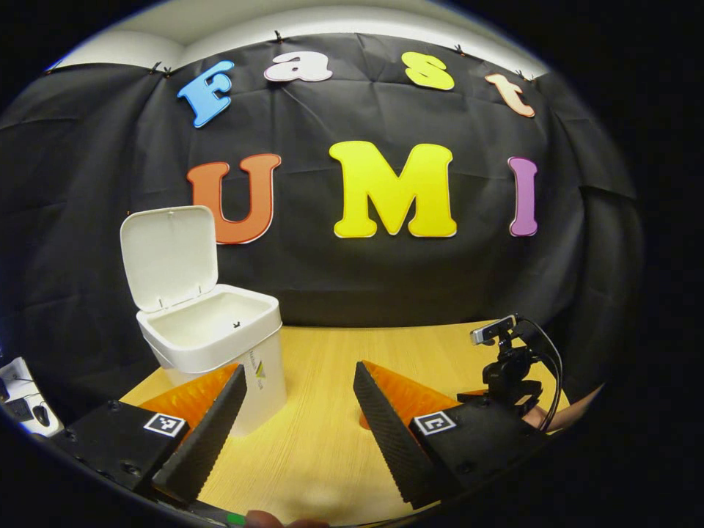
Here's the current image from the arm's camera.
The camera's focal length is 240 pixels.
From the viewpoint of this photo, the surface at (370, 347) is six hundred thirty-five millimetres away.
For the surface at (210, 246) versus the surface at (251, 425), closer to the camera is the surface at (251, 425).
Seen from the camera, the surface at (289, 270) lies further off than the surface at (281, 435) by about three hundred forty-two millimetres.
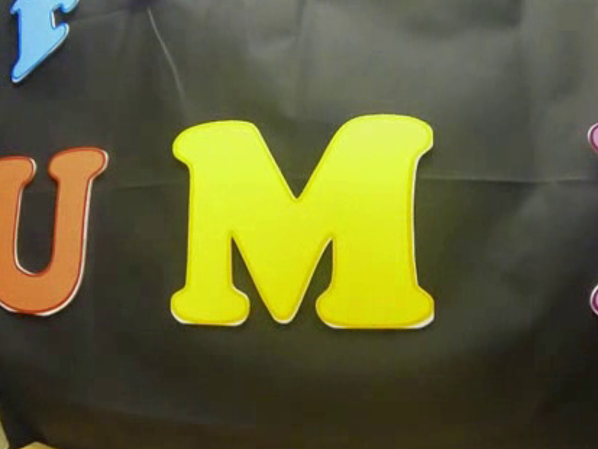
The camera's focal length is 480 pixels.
From the viewpoint of this photo, the surface at (430, 246) is five hundred fifty-one millimetres away.
For the surface at (462, 258) versus the surface at (196, 9), closer to the camera is the surface at (462, 258).
Seen from the camera, the surface at (229, 361) lies further off than the surface at (585, 251) by about one hundred nine millimetres.
